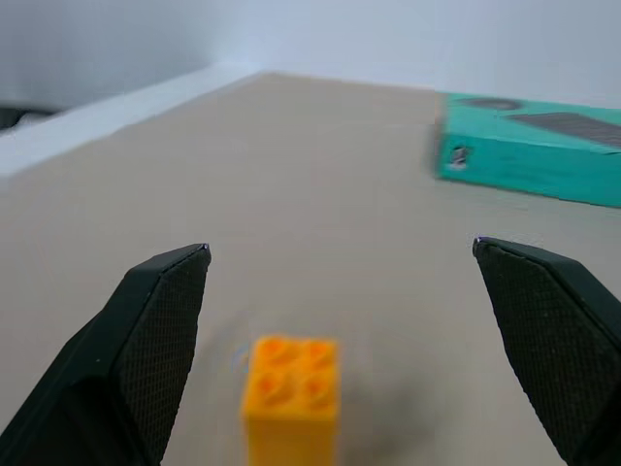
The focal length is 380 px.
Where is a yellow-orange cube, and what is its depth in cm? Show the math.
Position in the image: (290, 398)
Opposite edges: (243, 401), (338, 401)
Span in the image = 338 - 243 = 95 px
Physical span ≈ 2.8 cm
Depth = focal length × physical span / span in the image = 380 × 2.8 / 95 = 11.2 cm
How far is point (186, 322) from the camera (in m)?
0.085
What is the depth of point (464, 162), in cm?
31.7
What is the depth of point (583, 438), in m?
0.063
